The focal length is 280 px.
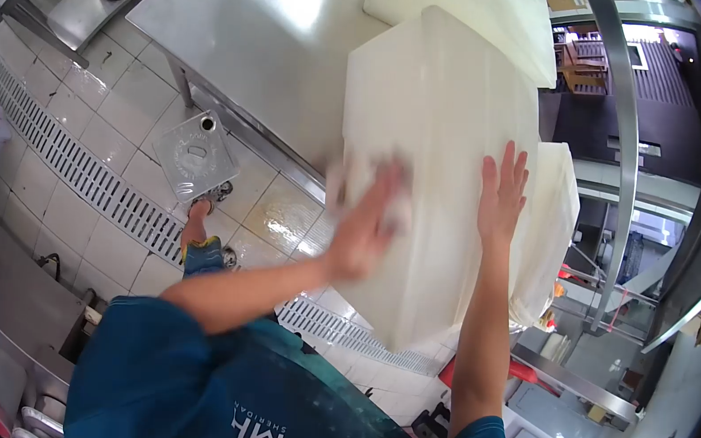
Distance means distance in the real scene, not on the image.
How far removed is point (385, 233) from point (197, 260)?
539 mm

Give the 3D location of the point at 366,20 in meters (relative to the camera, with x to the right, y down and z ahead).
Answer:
(0.038, -0.385, 0.429)

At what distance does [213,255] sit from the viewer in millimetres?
636

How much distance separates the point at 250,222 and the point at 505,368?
1159 millimetres

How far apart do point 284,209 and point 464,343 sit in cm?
109.6

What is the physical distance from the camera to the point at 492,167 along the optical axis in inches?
12.83

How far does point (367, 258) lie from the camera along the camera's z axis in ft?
1.050

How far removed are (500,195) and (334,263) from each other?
23.8 cm

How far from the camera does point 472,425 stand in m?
0.240

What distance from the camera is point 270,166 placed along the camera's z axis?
1216 mm

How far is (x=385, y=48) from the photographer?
0.331m

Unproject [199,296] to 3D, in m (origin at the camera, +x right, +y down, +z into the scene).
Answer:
(-0.177, 0.093, 0.279)

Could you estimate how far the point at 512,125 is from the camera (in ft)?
1.188

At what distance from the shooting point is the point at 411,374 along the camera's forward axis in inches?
83.63

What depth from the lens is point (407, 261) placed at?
0.308 metres

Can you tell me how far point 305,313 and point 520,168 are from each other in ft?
4.552

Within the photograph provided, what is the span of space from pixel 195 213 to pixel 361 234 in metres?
0.918

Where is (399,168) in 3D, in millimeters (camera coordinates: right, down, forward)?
(56, -58, 309)
